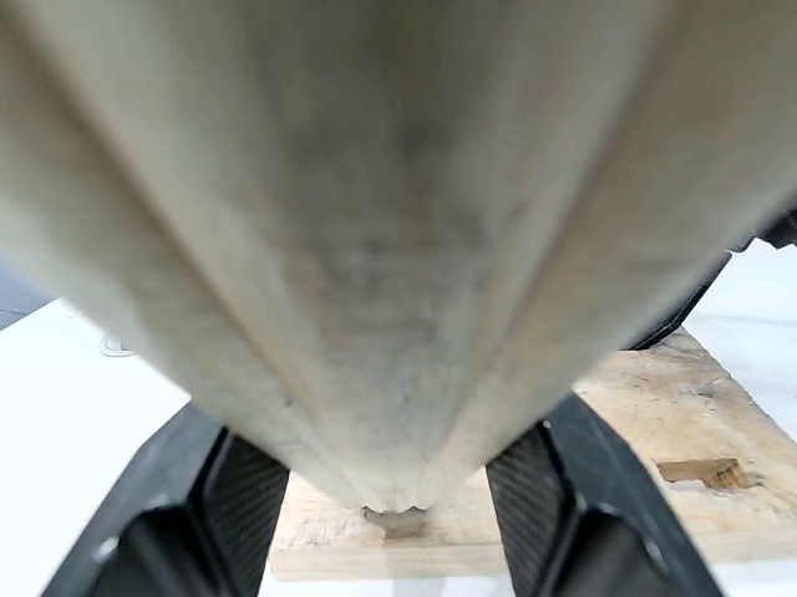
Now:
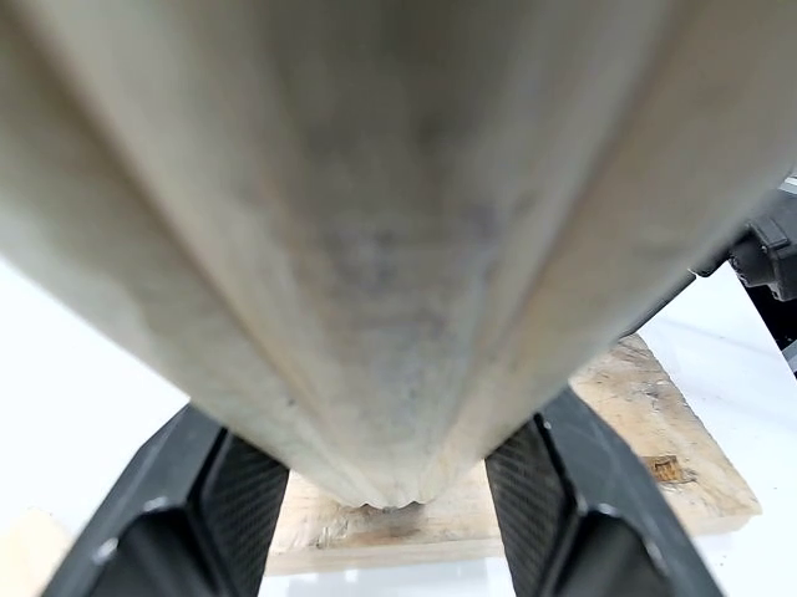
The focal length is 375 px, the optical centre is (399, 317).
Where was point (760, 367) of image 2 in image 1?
out of view
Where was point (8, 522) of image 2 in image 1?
out of view
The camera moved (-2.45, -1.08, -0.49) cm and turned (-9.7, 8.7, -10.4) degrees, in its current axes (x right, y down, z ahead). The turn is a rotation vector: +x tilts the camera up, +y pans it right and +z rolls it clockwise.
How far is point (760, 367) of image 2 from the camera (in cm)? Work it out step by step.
In image 1: out of view, so can't triangulate
Depth by eye ~ 30.1 cm
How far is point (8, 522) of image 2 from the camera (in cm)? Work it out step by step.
In image 1: out of view, so can't triangulate
Depth by eye ~ 13.2 cm
